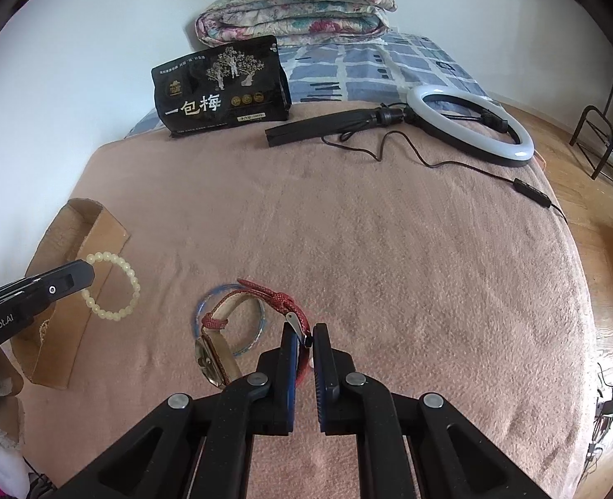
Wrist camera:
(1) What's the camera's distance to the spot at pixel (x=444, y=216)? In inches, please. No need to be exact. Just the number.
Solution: 10
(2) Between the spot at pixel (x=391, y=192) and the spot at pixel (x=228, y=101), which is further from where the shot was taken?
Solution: spot at pixel (x=228, y=101)
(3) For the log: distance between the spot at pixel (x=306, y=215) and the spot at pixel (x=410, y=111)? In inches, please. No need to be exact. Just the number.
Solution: 10
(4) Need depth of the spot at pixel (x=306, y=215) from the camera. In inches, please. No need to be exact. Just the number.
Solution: 11
